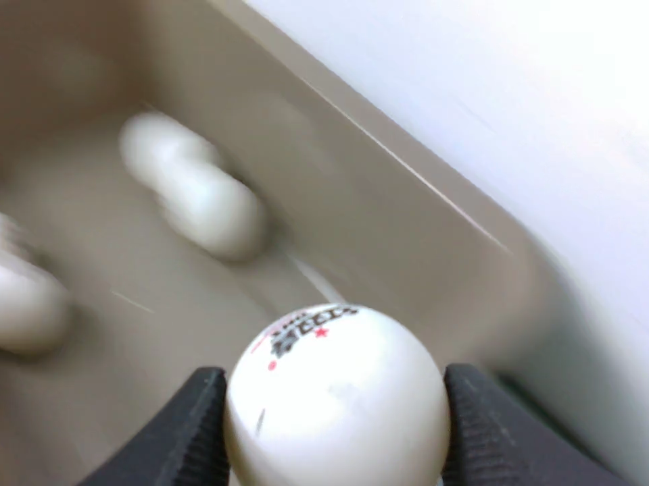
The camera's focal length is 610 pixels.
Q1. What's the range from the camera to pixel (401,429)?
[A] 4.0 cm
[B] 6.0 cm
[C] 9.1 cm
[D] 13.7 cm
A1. C

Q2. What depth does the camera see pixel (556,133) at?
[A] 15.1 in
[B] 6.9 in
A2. B

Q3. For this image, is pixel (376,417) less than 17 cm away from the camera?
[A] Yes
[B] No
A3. A

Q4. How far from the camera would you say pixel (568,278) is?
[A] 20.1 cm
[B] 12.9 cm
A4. A

